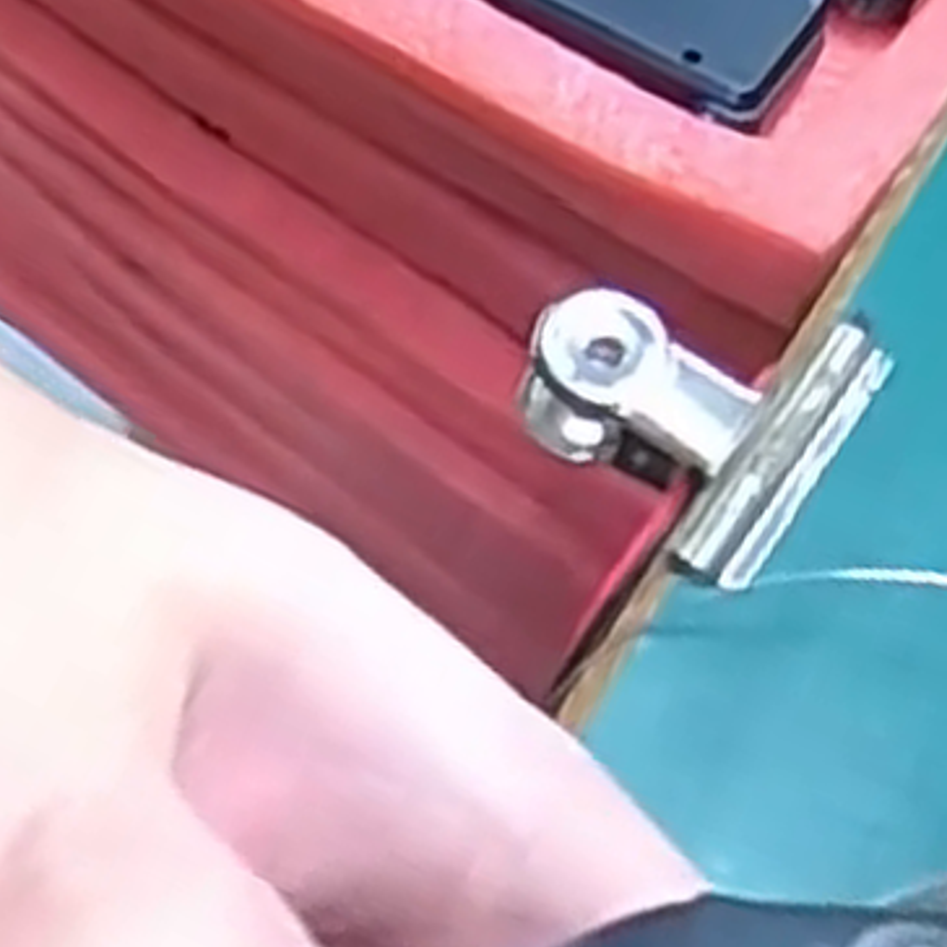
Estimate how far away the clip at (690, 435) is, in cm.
28.8
